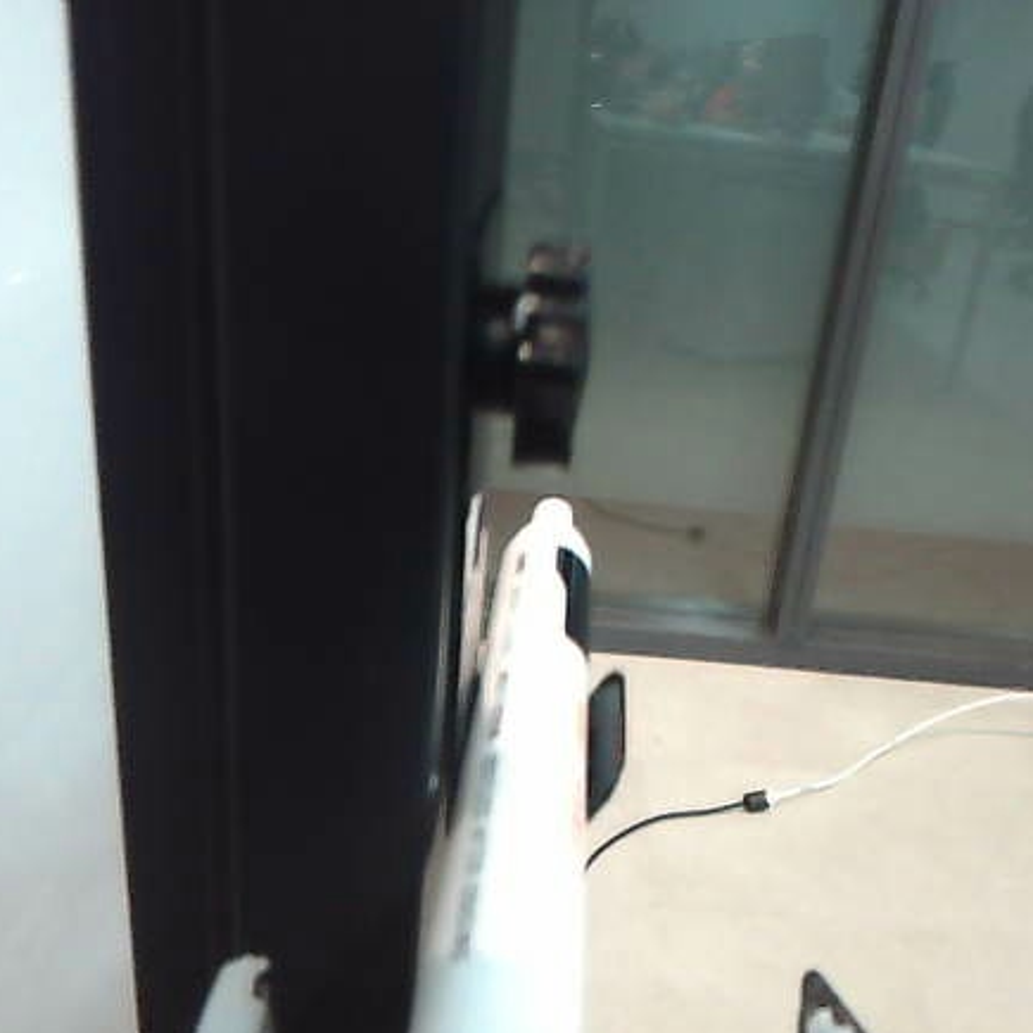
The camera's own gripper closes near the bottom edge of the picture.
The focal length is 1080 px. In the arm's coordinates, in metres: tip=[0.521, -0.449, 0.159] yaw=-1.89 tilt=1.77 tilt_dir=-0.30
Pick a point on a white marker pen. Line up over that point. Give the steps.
White marker pen: pixel (514, 879)
Going straight down, the gripper lands at: (541, 992)
Offset right in the image ~ -0.004 m
Offset up in the image ~ 0.013 m
Image right, in the arm's axes = (cos(yaw), sin(yaw)) = (cos(-1.89), sin(-1.89)) = (-0.314, -0.949)
Image up, in the arm's axes = (-sin(yaw), cos(yaw)) = (0.949, -0.314)
Move = offset right * image right + offset up * image up = -0.004 * (-0.314, -0.949) + 0.013 * (0.949, -0.314) = (0.014, 0.000) m
Goal = tip + move = (0.521, -0.449) + (0.014, 0.000) = (0.535, -0.449) m
Distance to move = sqrt(0.014**2 + 0.000**2) = 0.014 m
Lined up before moving (within 0.02 m)? 0.014 < 0.02, so yes
